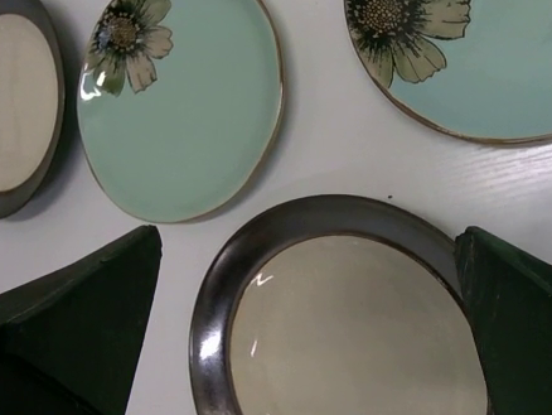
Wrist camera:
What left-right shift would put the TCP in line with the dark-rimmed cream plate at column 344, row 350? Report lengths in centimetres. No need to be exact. Right by 2 centimetres.
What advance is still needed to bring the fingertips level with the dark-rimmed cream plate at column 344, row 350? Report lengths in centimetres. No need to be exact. 4 centimetres.
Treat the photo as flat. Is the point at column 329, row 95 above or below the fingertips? Above.
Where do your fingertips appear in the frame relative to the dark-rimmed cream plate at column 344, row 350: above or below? Above.
